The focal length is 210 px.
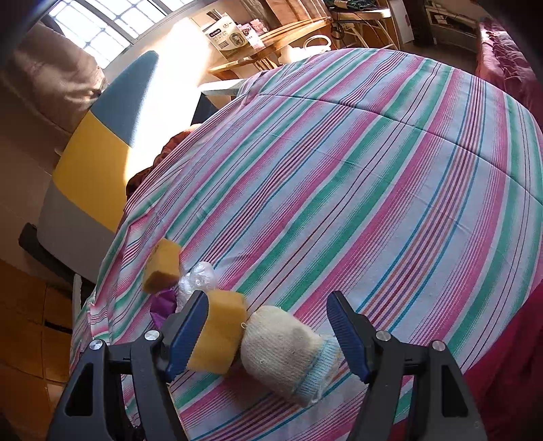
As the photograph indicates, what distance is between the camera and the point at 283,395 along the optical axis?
0.368ft

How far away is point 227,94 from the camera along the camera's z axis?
0.58 metres

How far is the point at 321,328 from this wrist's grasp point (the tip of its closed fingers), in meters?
0.06

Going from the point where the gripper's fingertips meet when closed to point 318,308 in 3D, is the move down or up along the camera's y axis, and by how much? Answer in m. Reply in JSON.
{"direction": "down", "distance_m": 0.022}

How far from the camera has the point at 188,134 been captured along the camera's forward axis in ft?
2.07

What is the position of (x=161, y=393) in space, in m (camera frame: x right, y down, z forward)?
(-0.032, 0.048, 0.044)

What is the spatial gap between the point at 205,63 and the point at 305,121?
3.249 feet

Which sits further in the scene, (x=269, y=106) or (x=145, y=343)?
(x=269, y=106)

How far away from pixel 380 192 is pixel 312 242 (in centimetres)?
8.3

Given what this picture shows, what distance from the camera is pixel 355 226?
6.86 inches

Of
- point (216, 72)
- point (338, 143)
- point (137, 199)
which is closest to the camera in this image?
point (338, 143)

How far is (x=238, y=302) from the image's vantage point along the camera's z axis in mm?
161

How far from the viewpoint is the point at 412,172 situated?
16.1 centimetres

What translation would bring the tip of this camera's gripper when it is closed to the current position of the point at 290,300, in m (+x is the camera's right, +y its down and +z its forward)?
(0.020, 0.019, 0.049)

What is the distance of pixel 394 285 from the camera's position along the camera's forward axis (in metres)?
0.14

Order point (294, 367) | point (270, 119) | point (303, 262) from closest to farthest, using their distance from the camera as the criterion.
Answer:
point (294, 367), point (303, 262), point (270, 119)

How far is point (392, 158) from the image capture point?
0.586 ft

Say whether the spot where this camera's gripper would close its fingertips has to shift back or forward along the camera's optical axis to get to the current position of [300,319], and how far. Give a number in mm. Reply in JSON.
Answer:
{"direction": "forward", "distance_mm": 37}

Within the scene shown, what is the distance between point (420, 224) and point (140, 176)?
2.295ft

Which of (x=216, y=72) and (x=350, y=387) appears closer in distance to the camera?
(x=350, y=387)

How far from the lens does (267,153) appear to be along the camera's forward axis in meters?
0.28

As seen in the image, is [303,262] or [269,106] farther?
[269,106]

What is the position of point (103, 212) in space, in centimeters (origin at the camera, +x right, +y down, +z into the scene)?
(-76.3, -11.3, 74.7)

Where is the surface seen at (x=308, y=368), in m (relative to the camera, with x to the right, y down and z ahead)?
(0.026, 0.081, 0.109)

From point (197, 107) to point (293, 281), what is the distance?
2.876ft

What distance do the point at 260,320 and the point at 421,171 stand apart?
202 millimetres

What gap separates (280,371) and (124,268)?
14.49 inches
